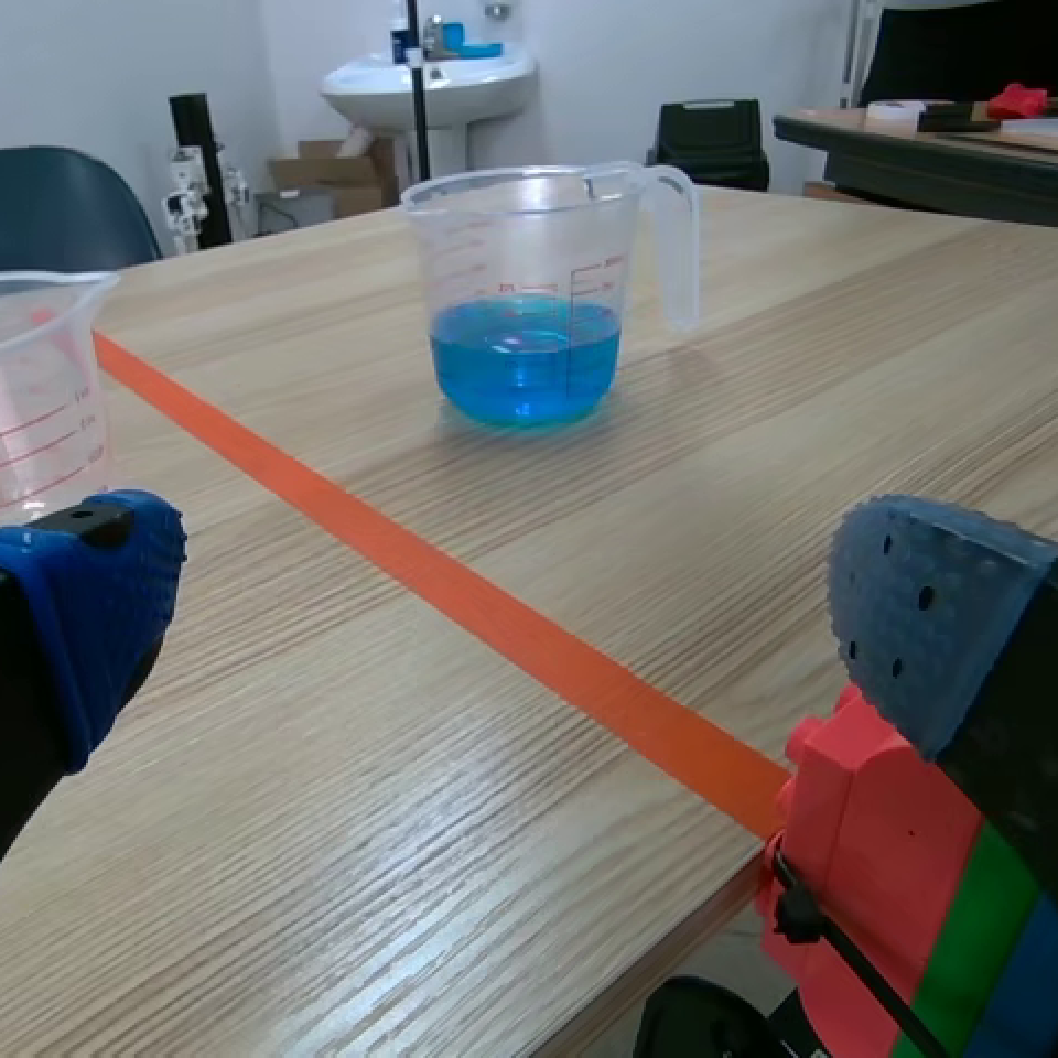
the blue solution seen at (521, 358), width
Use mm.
50mm

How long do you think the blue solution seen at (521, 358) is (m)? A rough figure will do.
0.07m

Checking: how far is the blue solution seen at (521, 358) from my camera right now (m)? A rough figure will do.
0.33m

